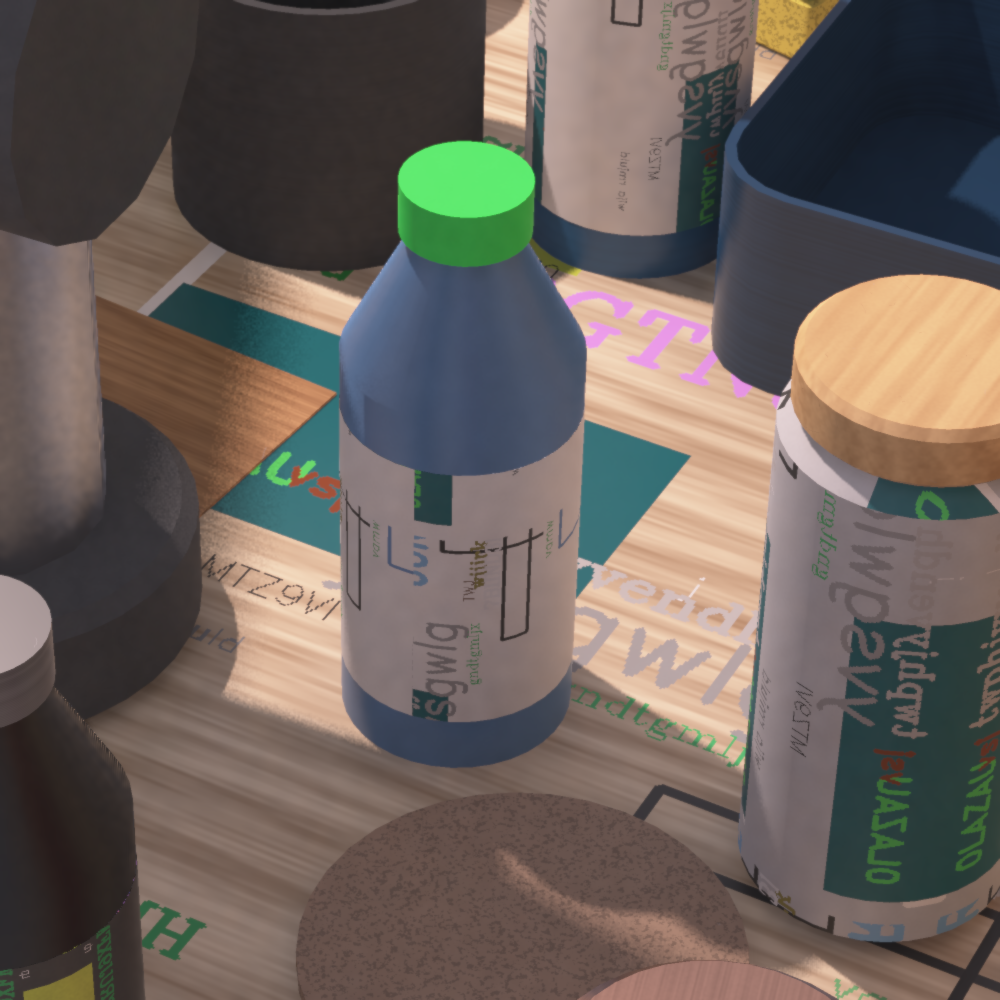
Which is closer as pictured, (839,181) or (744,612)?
(744,612)

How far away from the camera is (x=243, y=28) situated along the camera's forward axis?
957 mm

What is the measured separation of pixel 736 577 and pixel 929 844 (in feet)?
0.465

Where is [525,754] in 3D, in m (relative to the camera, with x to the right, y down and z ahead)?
(0.006, 0.062, 0.847)

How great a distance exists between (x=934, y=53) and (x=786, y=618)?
0.348 m

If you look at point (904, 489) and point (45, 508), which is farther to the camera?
point (45, 508)

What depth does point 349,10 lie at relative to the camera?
95.1 cm

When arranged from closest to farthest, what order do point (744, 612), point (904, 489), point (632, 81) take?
point (904, 489), point (744, 612), point (632, 81)

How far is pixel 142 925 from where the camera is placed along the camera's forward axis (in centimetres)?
80.0

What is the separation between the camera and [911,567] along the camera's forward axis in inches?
28.51

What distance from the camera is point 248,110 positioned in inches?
38.32

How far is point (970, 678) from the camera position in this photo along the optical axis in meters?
0.746

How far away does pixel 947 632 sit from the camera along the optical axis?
28.95 inches

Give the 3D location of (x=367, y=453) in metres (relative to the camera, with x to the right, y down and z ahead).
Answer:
(-0.030, -0.011, 0.795)

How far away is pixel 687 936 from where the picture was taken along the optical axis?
796 mm

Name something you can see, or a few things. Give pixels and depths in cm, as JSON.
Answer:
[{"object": "bottle", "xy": [460, 473], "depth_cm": 78.6}]

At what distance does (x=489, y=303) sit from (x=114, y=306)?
9.36 inches

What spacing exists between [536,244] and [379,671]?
21.9 cm
